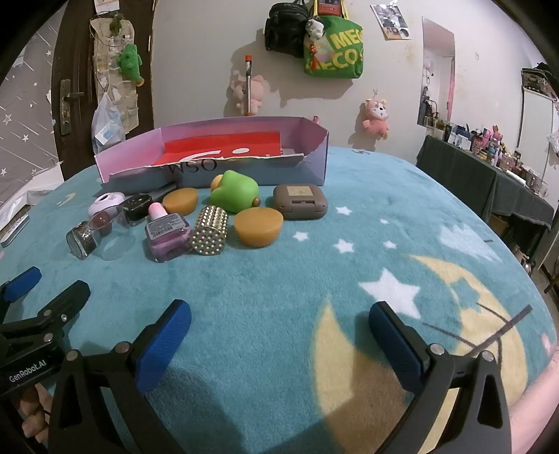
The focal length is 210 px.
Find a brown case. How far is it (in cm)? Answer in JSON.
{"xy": [300, 203], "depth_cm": 18.1}
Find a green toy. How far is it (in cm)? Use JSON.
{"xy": [236, 190], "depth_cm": 18.2}
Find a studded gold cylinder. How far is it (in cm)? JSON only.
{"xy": [210, 232], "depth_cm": 14.0}
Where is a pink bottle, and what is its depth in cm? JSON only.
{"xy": [168, 234], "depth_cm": 13.7}
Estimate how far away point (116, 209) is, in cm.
18.0
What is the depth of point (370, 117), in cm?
100.0
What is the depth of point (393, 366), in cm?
7.4
